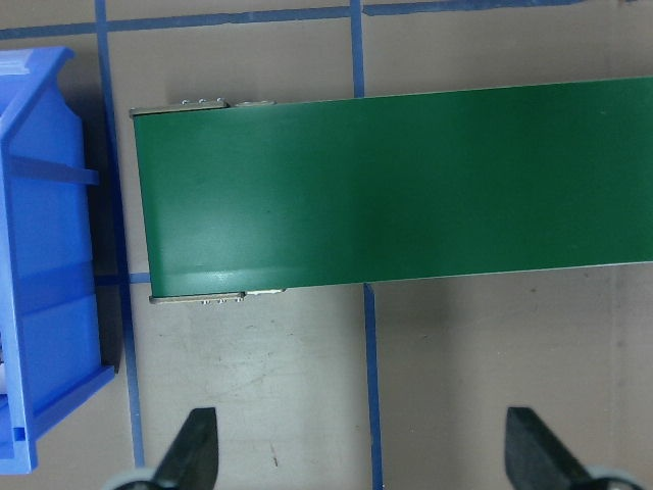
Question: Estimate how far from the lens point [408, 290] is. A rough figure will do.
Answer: Roughly 46 cm.

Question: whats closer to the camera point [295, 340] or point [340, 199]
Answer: Point [340, 199].

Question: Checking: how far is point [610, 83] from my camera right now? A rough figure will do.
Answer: Roughly 38 cm.

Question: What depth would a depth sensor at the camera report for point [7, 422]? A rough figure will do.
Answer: Roughly 39 cm.

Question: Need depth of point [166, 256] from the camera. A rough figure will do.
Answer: Roughly 39 cm.

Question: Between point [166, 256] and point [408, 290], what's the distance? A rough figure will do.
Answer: Roughly 23 cm.

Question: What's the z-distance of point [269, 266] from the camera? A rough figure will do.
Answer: Roughly 39 cm.

